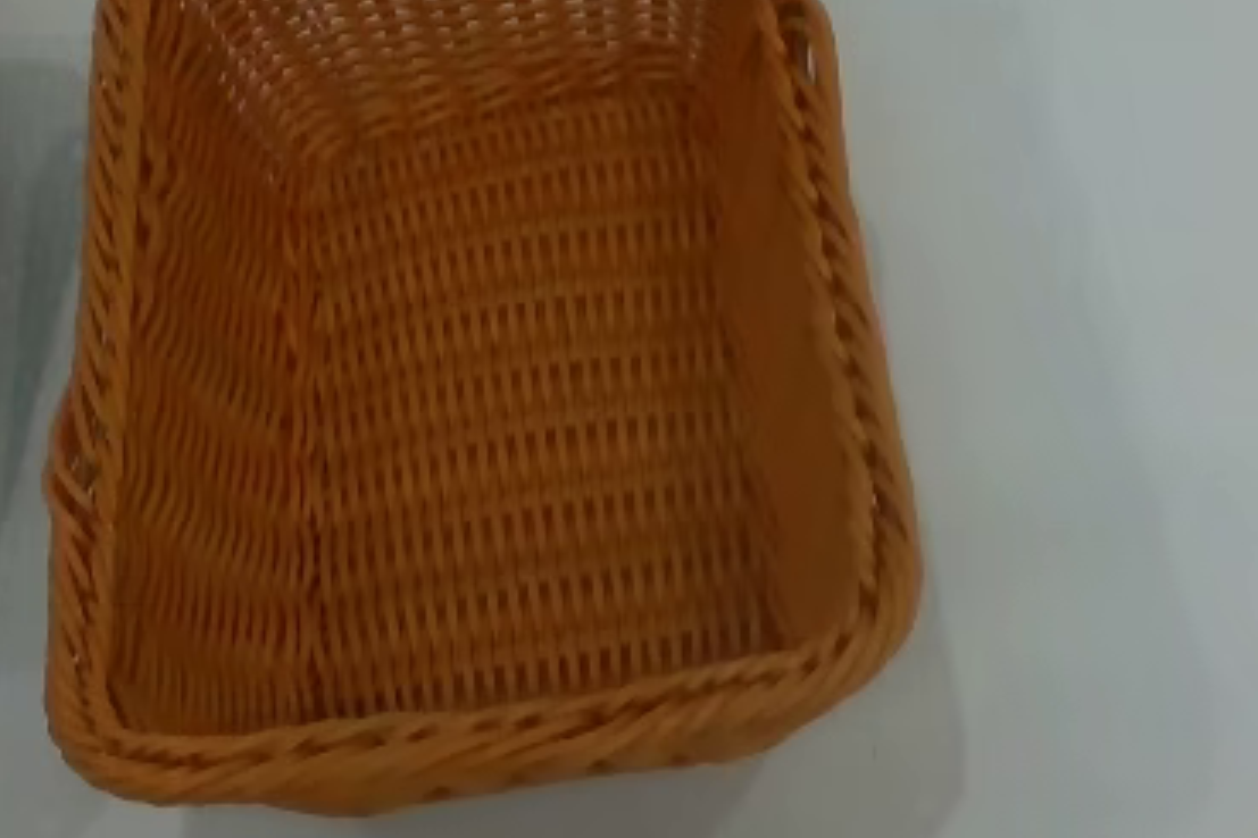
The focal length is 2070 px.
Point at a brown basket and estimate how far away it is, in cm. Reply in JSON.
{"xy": [458, 298], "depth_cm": 60.8}
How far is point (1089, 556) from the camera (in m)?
0.534
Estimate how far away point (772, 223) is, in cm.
53.4
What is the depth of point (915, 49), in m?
0.633
